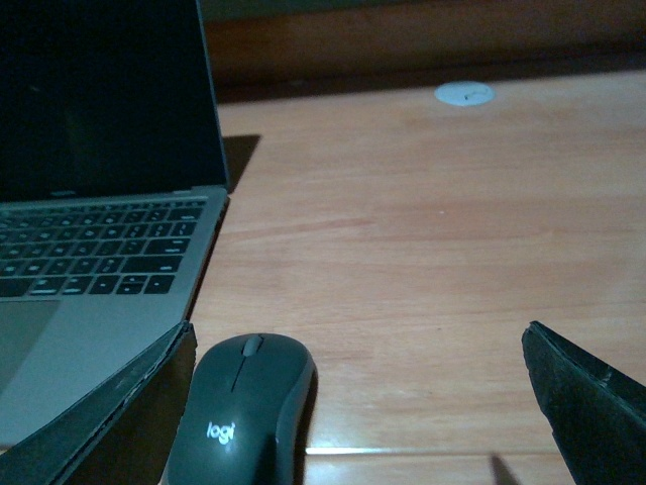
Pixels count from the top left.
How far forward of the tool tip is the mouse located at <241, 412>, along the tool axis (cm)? 3.3 centimeters
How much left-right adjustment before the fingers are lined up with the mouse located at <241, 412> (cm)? 4.2 centimeters to the left
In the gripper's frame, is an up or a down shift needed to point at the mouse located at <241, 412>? Down
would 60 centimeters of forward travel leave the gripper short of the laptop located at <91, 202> No
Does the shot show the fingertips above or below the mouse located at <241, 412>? Above
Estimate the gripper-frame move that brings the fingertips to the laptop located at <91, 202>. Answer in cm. 21.7 centimeters to the left, 7.5 centimeters down, 25.3 centimeters forward
